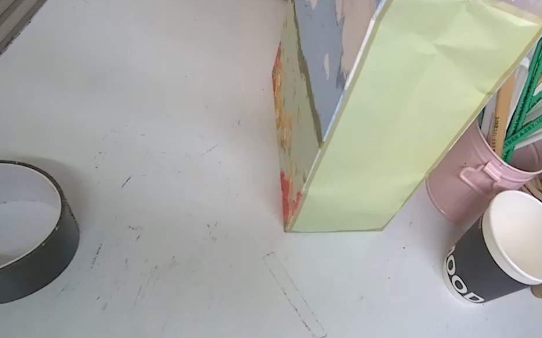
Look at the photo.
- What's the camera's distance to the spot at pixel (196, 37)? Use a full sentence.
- The spot at pixel (196, 37) appears at a camera distance of 20.5 in.
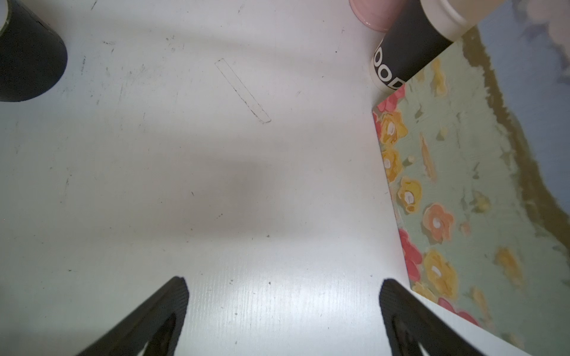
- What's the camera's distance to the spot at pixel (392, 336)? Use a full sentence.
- The spot at pixel (392, 336) appears at a camera distance of 3.3 in.
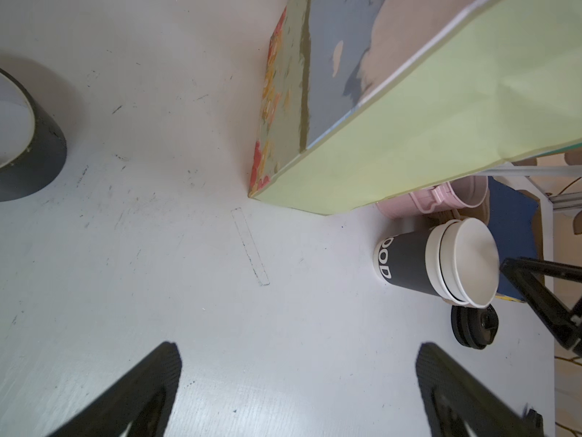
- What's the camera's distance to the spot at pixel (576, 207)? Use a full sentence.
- The spot at pixel (576, 207) appears at a camera distance of 26.1 in.
